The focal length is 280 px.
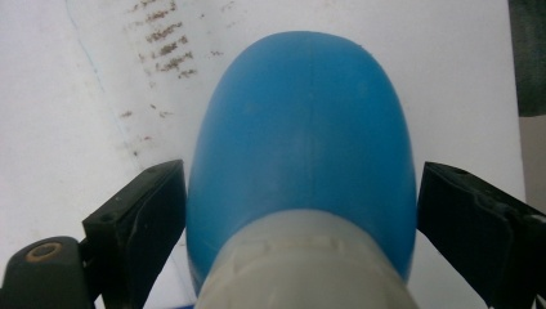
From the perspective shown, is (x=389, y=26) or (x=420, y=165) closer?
(x=389, y=26)

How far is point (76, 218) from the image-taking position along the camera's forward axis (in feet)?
0.794

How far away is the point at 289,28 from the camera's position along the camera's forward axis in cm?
20.0

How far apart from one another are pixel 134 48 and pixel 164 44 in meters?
0.023

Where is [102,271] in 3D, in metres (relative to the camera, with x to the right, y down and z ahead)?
(-0.038, 0.026, 0.062)

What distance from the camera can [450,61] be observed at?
0.201 m

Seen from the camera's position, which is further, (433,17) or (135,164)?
(135,164)

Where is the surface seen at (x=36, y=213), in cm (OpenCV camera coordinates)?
(-20.7, 5.1, 24.3)

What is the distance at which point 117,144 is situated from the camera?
225 millimetres

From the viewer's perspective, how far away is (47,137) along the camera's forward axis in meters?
0.226

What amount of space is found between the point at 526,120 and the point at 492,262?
9.06 inches

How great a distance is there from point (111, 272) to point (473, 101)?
0.799ft

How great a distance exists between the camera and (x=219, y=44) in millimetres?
204

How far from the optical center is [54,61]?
21.2cm

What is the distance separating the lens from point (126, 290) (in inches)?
2.49

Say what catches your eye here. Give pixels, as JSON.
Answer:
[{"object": "bottle", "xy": [303, 140]}]

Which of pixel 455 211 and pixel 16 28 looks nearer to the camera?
pixel 455 211

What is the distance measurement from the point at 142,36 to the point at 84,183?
0.430ft
